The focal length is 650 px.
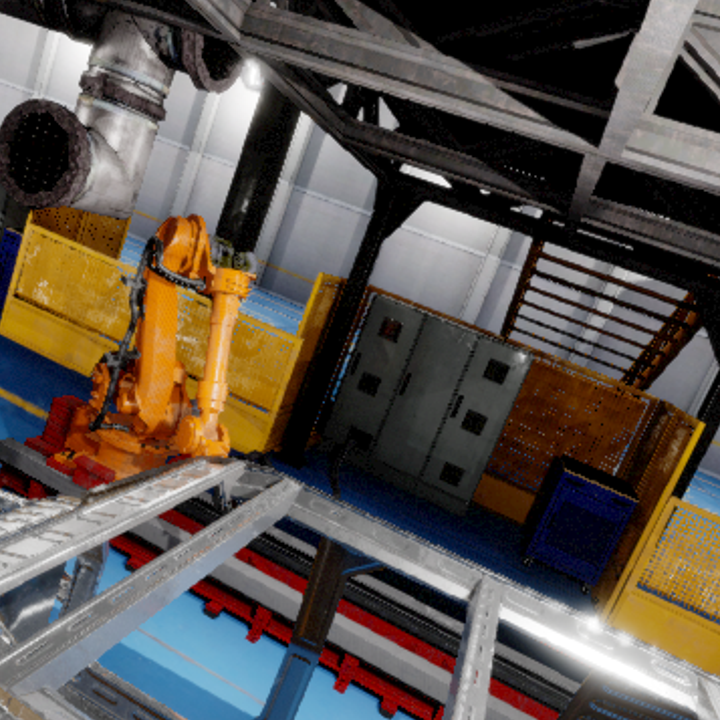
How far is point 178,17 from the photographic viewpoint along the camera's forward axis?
11.5ft

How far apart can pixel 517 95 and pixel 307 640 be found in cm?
257

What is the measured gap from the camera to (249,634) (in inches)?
165

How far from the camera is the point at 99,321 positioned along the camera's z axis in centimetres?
786

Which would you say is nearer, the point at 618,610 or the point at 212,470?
the point at 212,470

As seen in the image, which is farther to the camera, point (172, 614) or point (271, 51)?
point (172, 614)

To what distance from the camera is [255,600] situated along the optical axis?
4.20 metres

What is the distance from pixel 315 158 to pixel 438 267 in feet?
20.1

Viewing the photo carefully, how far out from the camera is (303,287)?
24.3 m

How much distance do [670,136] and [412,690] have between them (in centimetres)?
343

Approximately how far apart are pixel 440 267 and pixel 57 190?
20065 millimetres

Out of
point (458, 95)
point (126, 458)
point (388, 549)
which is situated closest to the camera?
point (388, 549)

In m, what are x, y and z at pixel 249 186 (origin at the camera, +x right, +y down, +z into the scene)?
(-1.43, -2.19, 8.24)

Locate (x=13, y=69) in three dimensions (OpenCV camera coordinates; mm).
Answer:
(-14761, -12261, 27173)

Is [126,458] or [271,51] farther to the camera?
[126,458]

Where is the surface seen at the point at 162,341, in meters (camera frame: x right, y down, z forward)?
(-1.30, -0.11, 4.17)

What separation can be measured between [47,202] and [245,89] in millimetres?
23039

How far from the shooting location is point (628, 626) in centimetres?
645

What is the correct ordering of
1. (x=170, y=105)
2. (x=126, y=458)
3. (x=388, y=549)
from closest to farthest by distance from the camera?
1. (x=388, y=549)
2. (x=126, y=458)
3. (x=170, y=105)

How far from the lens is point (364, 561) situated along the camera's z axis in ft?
6.75

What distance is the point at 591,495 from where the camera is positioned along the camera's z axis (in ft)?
23.2

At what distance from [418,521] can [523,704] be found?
3.10 metres

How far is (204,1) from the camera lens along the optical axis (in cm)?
305
